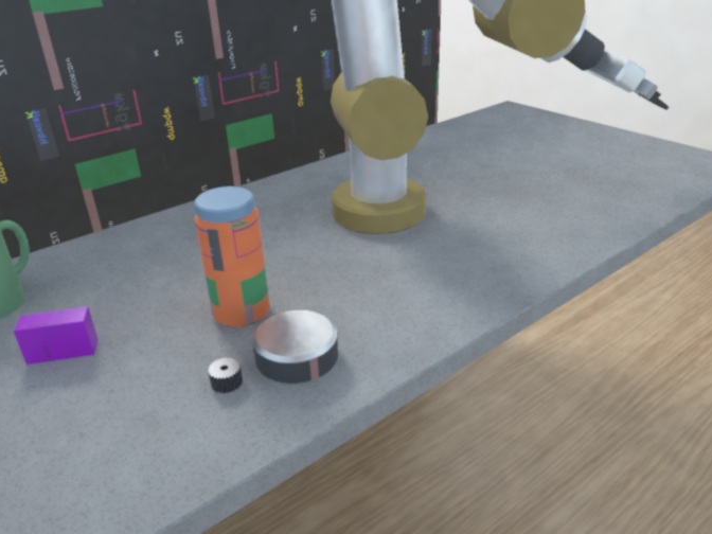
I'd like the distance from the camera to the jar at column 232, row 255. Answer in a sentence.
It's 25.4 inches away.
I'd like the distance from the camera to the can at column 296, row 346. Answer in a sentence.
It's 23.9 inches away.
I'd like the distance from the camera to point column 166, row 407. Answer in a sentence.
It's 23.3 inches away.
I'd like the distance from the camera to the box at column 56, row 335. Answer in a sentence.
It's 25.3 inches away.
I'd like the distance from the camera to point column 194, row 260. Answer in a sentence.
It's 32.7 inches away.
